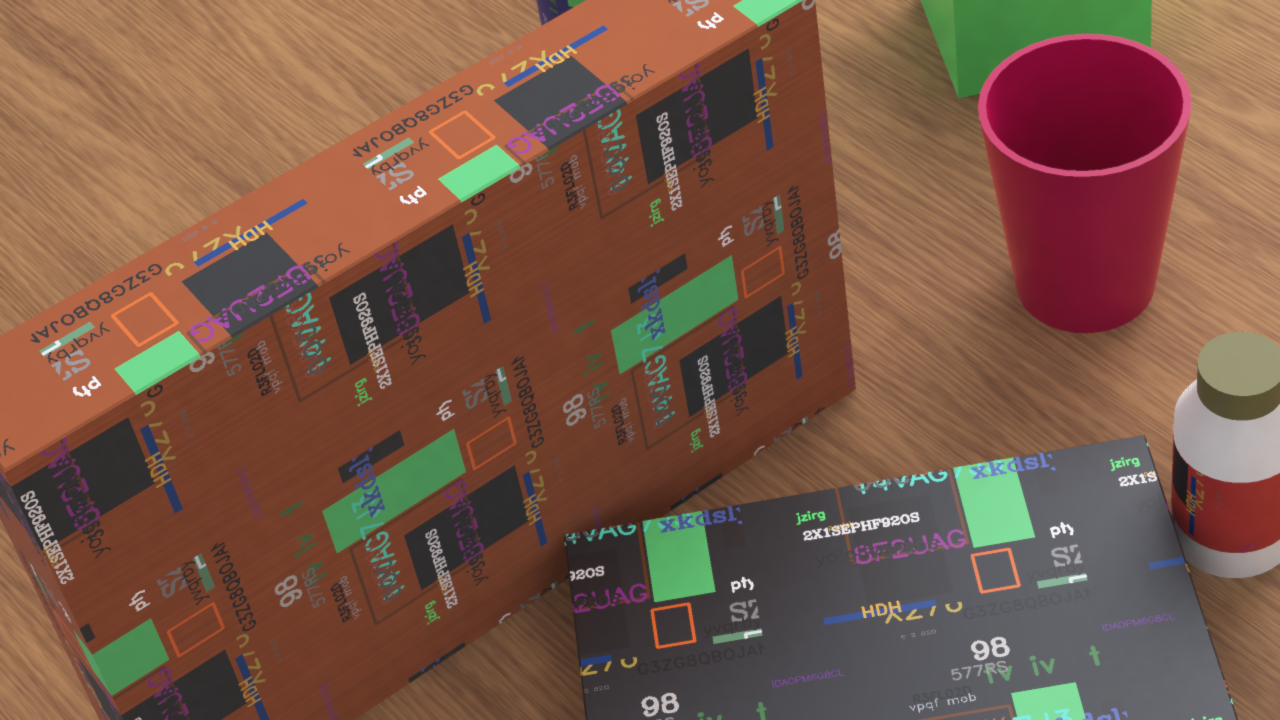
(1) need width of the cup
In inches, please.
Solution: 2.8
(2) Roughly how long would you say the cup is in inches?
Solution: 4.6
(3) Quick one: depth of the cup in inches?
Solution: 39.0
